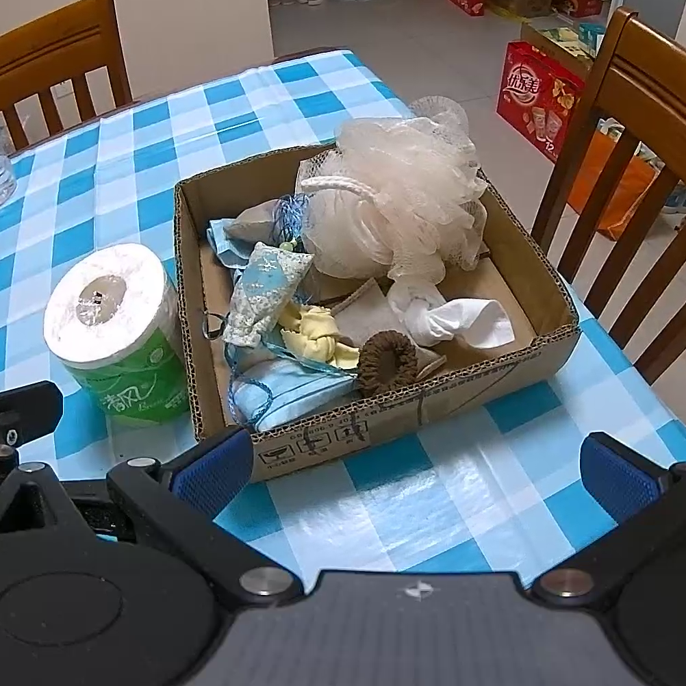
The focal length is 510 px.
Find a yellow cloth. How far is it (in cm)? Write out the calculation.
Location: (308, 329)
Edges: (313, 360), (326, 309)
Apparent size = sqrt((326 - 313)^2 + (360 - 309)^2) = 53 px
Physical size: about 3.6 cm
Distance = focal length * physical size / apparent size = 510 * 3.6 / 53 = 34.6 cm
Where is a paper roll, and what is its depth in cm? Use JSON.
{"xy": [111, 313], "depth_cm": 28.8}
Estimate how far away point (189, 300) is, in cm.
34.5
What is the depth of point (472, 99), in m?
2.099
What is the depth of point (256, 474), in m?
0.312
